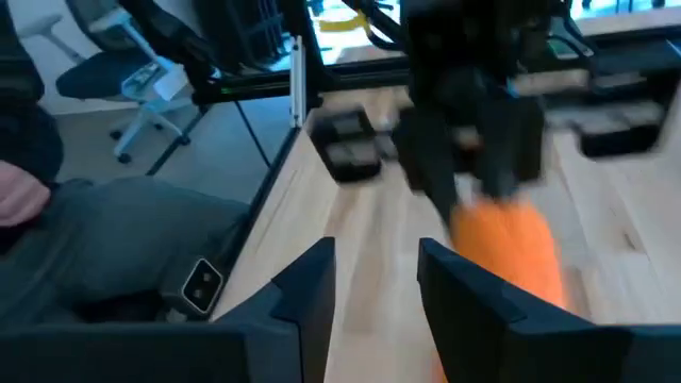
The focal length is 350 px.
the bandage at (x=509, y=250) distance (gripper tips) (centimetres) = 6
